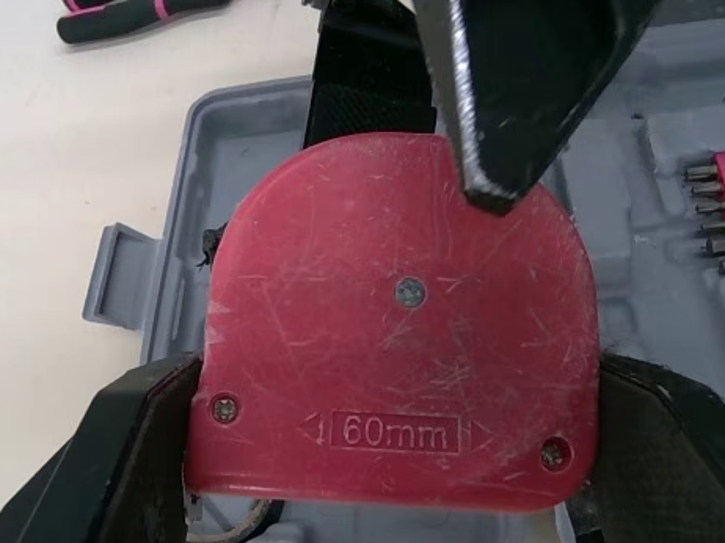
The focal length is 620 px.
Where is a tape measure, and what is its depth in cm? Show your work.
Location: (400, 349)
Edge pixels: (208, 308), (597, 330)
Span in pixels = √((597 - 208)² + (330 - 308)²) = 390 px
True span ≈ 5.5 cm
Distance = focal length · true span / span in pixels = 620 · 5.5 / 390 = 8.7 cm
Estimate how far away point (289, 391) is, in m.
0.086
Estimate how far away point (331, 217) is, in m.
0.091
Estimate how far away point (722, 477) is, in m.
0.062
